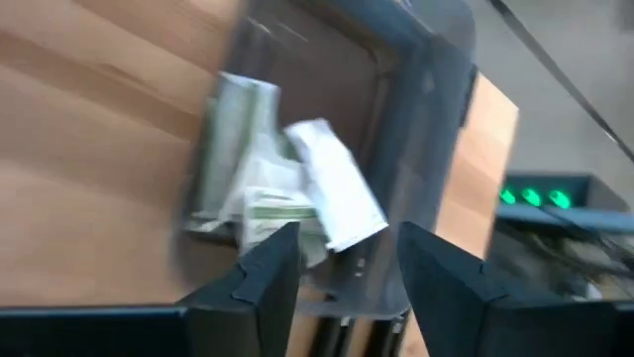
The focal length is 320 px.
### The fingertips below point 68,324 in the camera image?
No.

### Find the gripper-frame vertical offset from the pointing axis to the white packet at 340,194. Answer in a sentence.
The gripper's vertical error to the white packet at 340,194, expressed in its own frame, is 2.5 centimeters down.

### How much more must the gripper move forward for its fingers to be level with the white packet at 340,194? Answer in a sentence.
The remaining forward travel before the fingers are even with the white packet at 340,194 is 9.1 centimeters.

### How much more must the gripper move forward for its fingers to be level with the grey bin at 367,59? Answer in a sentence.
The remaining forward travel before the fingers are even with the grey bin at 367,59 is 17.3 centimeters.

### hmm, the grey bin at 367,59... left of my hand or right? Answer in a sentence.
Relative to my fingers, the grey bin at 367,59 is on my right.

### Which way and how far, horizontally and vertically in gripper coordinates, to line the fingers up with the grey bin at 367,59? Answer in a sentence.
The in-plane displacement from the gripper axis to the grey bin at 367,59 amounts to 2.3 centimeters right and 5.5 centimeters up.

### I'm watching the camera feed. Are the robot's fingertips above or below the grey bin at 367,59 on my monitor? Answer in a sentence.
In the photo, the robot's fingertips are below the grey bin at 367,59.

